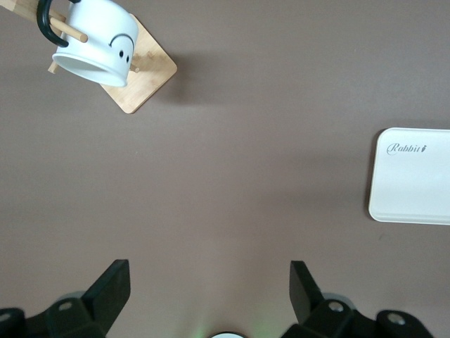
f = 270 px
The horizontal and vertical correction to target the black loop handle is 19.7 centimetres left and 22.9 centimetres up.
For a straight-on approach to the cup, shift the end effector 14.7 centimetres left and 18.5 centimetres up.
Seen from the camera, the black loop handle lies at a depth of 30.5 centimetres.
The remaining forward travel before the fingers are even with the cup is 18.8 centimetres.
